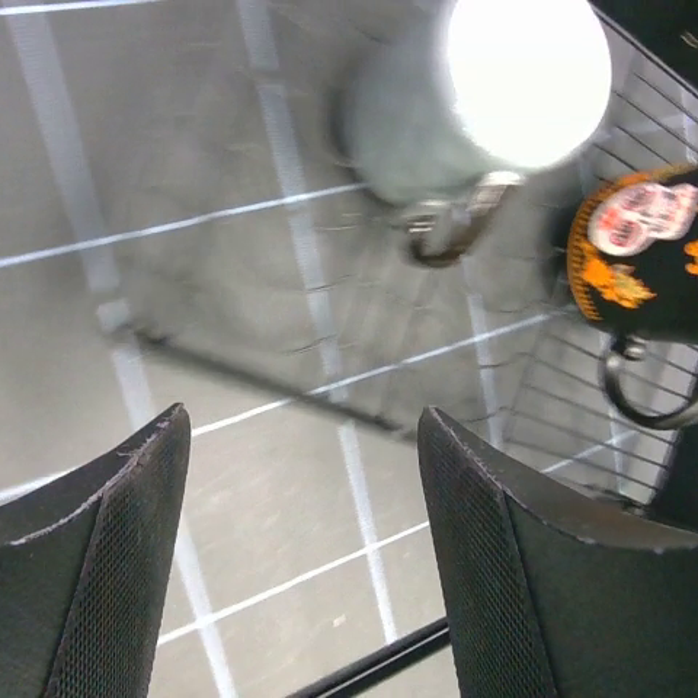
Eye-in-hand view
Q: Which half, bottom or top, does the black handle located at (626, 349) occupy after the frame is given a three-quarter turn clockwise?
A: top
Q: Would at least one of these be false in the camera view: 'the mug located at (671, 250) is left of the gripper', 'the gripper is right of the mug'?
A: yes
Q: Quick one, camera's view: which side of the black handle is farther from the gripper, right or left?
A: right
